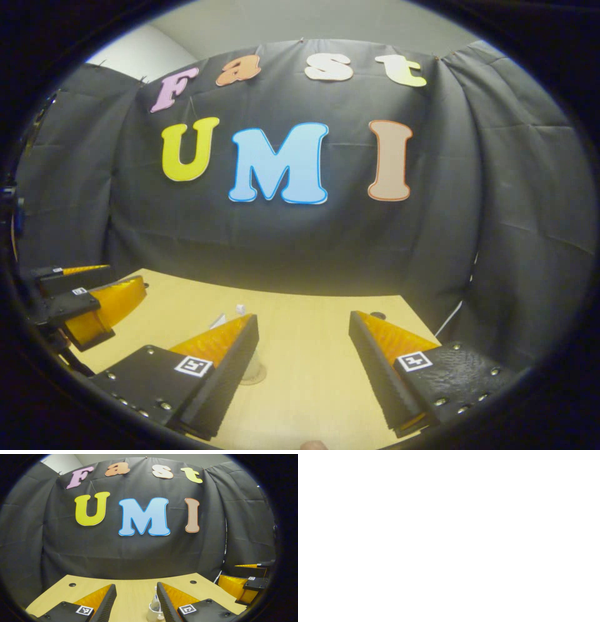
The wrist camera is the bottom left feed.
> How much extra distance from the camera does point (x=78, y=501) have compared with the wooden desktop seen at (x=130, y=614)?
about 0.194m
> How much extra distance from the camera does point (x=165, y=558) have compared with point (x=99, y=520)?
about 0.125m
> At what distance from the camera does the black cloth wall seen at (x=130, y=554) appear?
about 0.630m
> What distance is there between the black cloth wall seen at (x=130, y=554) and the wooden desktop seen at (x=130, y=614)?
about 0.434m
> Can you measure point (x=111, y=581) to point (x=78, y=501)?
about 0.732m
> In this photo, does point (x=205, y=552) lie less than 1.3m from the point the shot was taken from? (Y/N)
Y
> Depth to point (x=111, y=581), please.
about 0.612m
